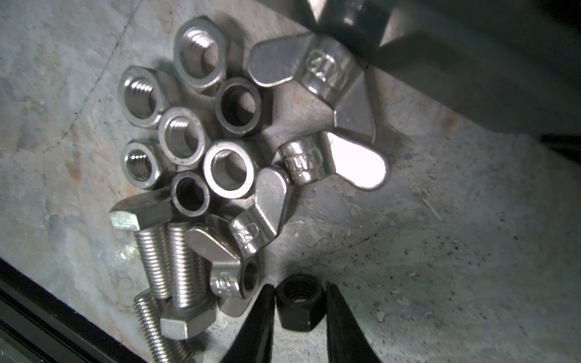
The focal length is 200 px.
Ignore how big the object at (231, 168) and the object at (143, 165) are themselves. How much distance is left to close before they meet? 2cm
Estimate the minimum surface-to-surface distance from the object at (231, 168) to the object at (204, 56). 2cm
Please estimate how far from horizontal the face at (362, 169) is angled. 5°
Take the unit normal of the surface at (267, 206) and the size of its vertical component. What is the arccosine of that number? 3°
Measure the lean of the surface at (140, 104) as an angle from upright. 72°
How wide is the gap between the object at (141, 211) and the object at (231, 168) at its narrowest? 2cm
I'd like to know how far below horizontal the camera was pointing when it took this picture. 72°
